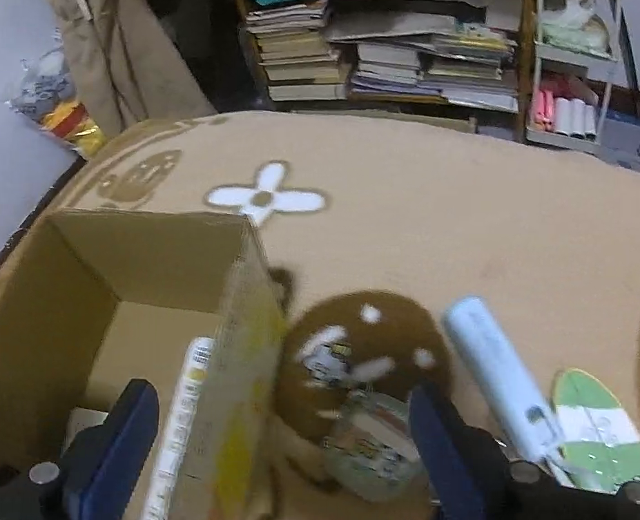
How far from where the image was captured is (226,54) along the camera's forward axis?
1068 mm

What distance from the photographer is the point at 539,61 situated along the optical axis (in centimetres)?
78.3

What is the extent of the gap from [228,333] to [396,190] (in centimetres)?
21.8

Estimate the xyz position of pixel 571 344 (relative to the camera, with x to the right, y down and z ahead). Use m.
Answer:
(0.168, 0.053, 0.243)

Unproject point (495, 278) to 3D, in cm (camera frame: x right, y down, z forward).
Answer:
(12.4, 1.2, 28.3)

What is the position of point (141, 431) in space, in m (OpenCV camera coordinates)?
(-0.043, 0.041, 0.091)

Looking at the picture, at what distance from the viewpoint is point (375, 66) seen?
38.04 inches

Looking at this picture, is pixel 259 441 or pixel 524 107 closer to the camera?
pixel 259 441

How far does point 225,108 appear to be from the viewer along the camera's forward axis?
1.135 metres

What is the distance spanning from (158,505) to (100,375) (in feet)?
0.370

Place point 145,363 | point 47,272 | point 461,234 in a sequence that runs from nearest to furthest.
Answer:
point 47,272 → point 145,363 → point 461,234

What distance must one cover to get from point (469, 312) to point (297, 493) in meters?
0.147

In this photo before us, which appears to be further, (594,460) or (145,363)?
(145,363)

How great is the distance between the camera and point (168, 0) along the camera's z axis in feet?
2.995

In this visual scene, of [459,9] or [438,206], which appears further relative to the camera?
[459,9]

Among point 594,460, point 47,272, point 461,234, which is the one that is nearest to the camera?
point 594,460

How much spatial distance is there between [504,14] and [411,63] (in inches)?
10.52

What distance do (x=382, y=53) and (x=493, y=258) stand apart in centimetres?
81.1

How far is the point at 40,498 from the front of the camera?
5.8 cm

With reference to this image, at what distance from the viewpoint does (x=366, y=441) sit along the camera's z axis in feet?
0.695

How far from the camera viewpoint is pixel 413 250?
0.308 m

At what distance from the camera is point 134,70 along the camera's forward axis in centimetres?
95.3

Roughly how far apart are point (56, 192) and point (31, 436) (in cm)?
116.4
